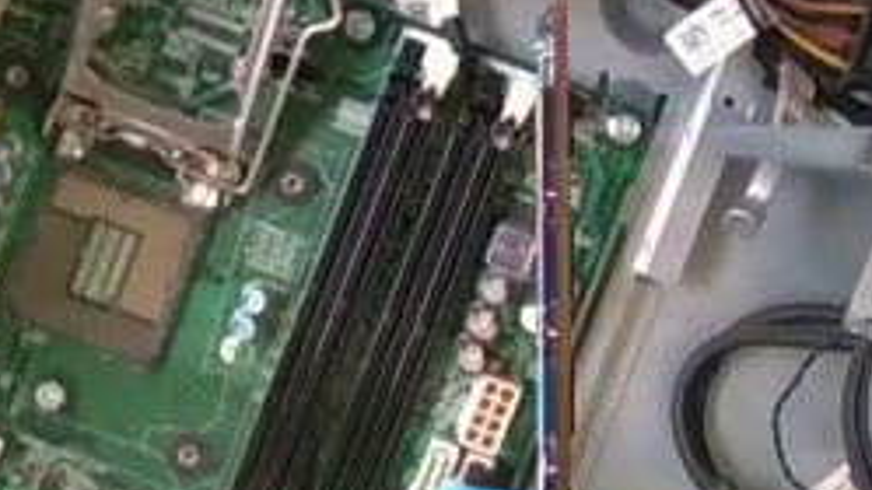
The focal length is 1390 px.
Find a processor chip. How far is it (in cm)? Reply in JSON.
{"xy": [103, 264], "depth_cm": 35.2}
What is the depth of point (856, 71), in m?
0.33
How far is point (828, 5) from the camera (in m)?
0.34
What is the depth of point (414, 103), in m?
0.34
